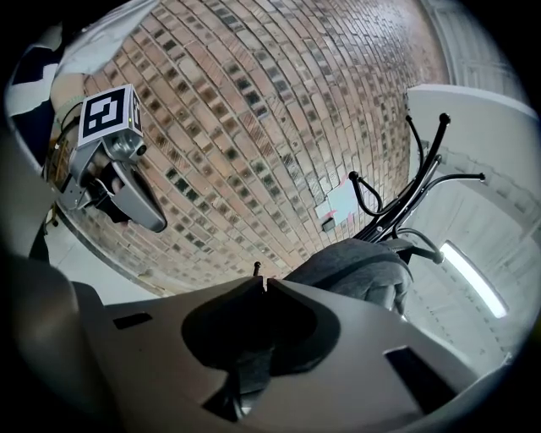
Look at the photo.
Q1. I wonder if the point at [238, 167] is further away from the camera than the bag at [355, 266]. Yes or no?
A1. yes

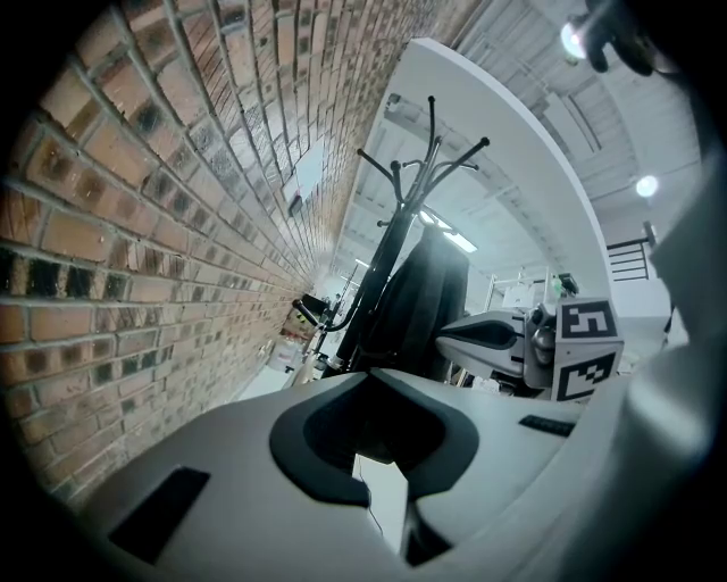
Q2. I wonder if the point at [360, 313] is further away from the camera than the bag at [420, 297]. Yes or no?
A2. yes

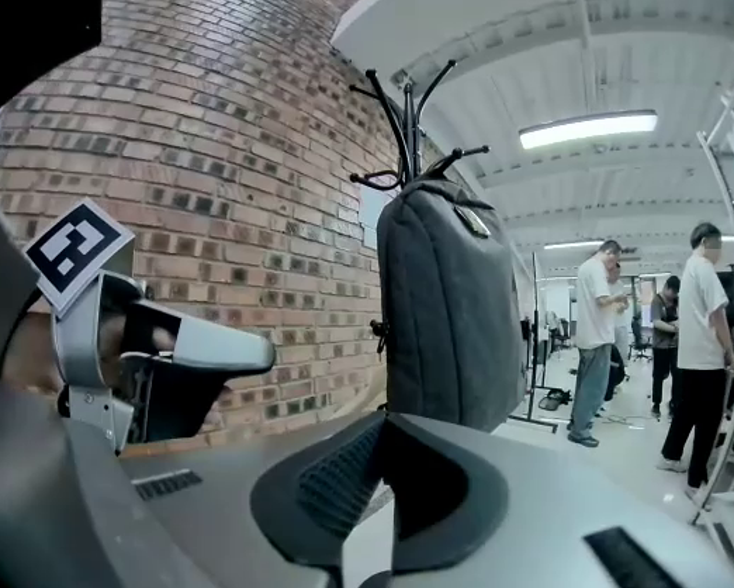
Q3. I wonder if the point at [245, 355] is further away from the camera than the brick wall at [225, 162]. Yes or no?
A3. no

